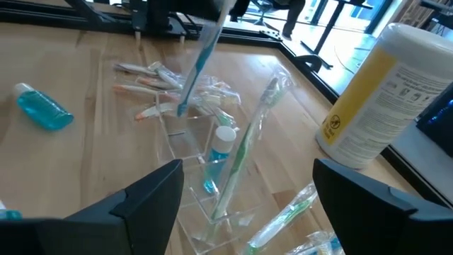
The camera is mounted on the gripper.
The approach-axis offset between the TCP and the white cap at [224, 138] is 121 mm.
The off-center distance of the white cap at [224, 138] from the gripper centerline is 18 mm left.
